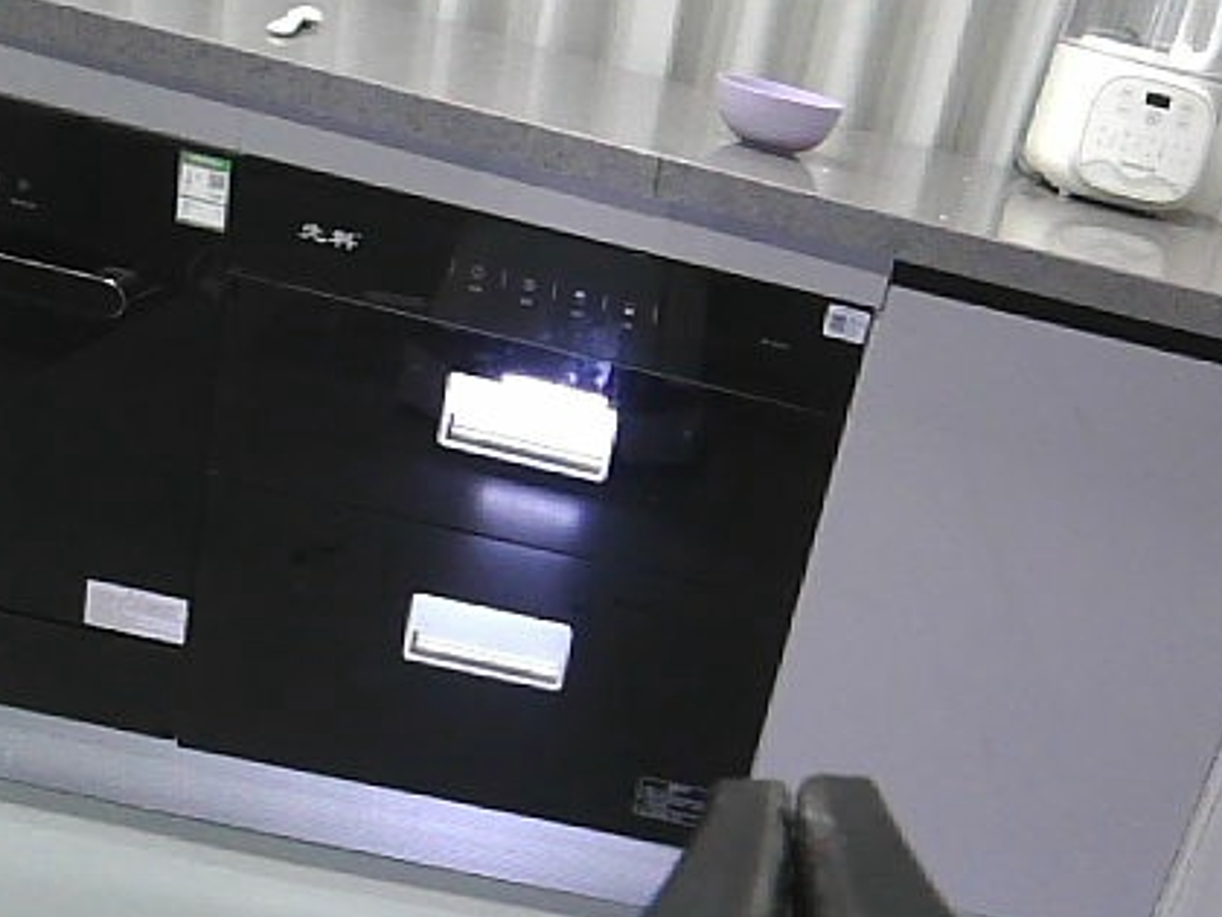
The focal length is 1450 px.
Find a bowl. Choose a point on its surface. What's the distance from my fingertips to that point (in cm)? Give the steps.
Where the fingertips would meet: at (801, 892), depth ≈ 12.0 cm
Bowl: at (778, 117), depth ≈ 144.3 cm
Forward = object depth - fingertip depth = 144.3 - 12.0 = 132.3 cm
Right of the fingertips ≈ -2.2 cm
Down from the fingertips ≈ -44.2 cm
Straight-line distance = sqrt(forward^2 + right^2 + down^2) = sqrt(132.3^2 + (-2.2)^2 + (-44.2)^2) = 139.5 cm
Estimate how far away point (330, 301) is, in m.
1.36
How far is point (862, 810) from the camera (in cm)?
11.3
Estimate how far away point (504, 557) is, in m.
1.46
